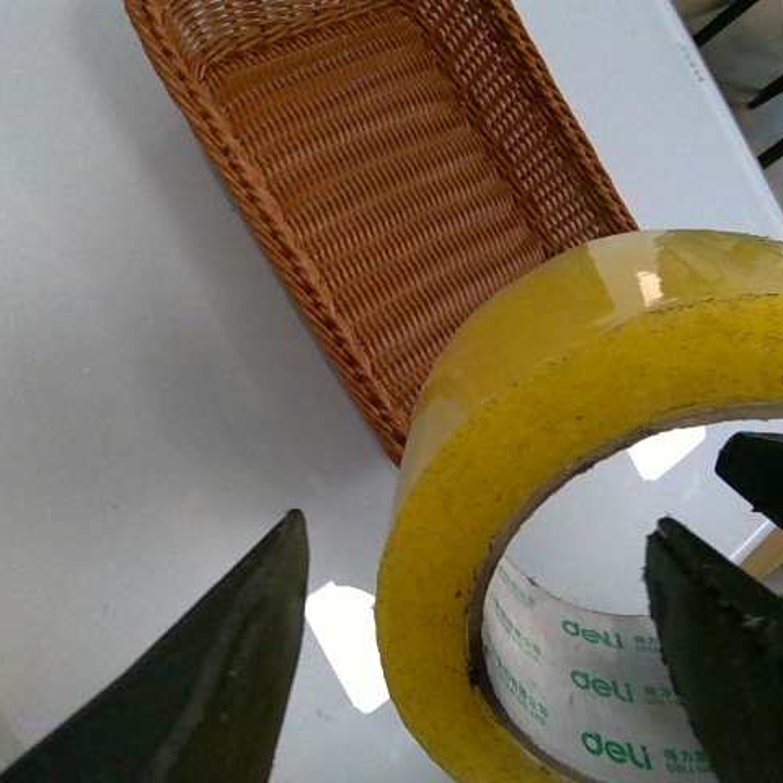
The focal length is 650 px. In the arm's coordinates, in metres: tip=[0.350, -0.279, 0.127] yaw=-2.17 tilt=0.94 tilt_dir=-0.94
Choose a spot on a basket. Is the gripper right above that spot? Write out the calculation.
Basket: at (385, 181)
Going straight down, the gripper lands at: (471, 537)
Error right in the picture ≈ 0.088 m (measured in the arm's xy plane; from this camera angle, the point appears left of the landing spot)
Error up in the picture ≈ 0.281 m
Picture right, in the arm's axes = (cos(yaw), sin(yaw)) = (cos(-2.17), sin(-2.17)) = (-0.564, -0.826)
Picture up, in the arm's axes = (-sin(yaw), cos(yaw)) = (0.826, -0.564)
Move = error right * picture right + error up * picture up = 0.088 * (-0.564, -0.826) + 0.281 * (0.826, -0.564) = (0.182, -0.231) m
New position = tip + move = (0.350, -0.279) + (0.182, -0.231) = (0.532, -0.510) m
Distance to move = sqrt(0.182^2 + (-0.231)^2) = 0.294 m
Lined up (within 0.02 m)? 0.294 >= 0.02, so no
